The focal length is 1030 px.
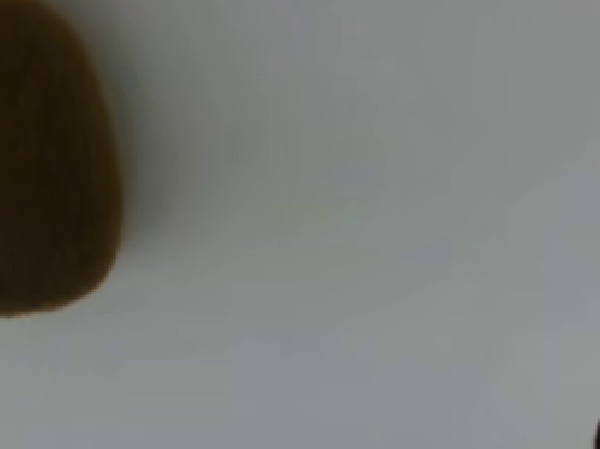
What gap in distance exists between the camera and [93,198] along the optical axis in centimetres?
25.0

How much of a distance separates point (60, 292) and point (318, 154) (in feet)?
0.263

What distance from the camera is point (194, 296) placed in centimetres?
28.7

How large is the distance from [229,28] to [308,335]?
0.088m

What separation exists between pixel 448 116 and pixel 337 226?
0.042 m

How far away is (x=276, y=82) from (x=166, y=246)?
0.178 feet

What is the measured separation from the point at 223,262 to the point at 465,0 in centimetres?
9.6

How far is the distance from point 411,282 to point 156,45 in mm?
96

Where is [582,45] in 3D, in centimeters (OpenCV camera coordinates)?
(7.5, -4.8, 28.4)

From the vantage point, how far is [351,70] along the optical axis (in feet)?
0.920

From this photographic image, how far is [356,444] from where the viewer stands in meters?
0.299

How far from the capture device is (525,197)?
0.290m

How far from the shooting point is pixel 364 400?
0.297m

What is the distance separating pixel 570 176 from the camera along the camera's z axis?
0.290 meters

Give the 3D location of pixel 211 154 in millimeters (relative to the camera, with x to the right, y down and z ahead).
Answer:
(-24, -19, 281)

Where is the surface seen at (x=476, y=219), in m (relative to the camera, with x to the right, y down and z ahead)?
(0.048, -0.001, 0.290)

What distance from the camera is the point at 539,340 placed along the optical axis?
11.70 inches

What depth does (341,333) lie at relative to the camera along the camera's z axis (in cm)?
29.2
